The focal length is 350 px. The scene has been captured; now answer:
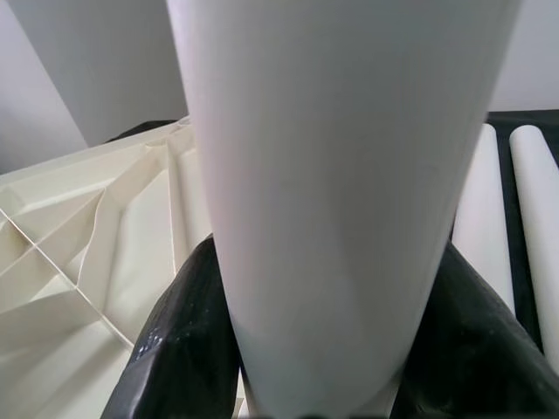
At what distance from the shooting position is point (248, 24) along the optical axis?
0.043 m

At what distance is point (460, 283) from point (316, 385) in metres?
0.030

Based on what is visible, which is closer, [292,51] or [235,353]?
[292,51]

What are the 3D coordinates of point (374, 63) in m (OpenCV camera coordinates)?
(0.011, -0.017, 0.043)

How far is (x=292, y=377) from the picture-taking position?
0.061m

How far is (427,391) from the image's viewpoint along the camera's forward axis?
59mm

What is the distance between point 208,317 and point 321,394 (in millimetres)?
24

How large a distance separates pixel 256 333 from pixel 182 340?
0.012m

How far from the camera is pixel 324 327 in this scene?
5.4 centimetres

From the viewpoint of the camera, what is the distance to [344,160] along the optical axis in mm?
50

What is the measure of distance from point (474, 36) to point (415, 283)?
0.035 m

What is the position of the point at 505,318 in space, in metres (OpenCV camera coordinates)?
(0.036, 0.019, 0.057)

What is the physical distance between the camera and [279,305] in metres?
0.054

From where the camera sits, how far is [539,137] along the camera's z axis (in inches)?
11.79

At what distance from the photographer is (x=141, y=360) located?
5.6cm

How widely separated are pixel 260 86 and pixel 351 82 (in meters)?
0.012

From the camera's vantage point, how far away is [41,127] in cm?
78.5

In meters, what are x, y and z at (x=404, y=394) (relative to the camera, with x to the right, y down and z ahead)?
(0.022, 0.035, 0.064)

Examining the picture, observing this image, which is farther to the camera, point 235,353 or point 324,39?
point 235,353
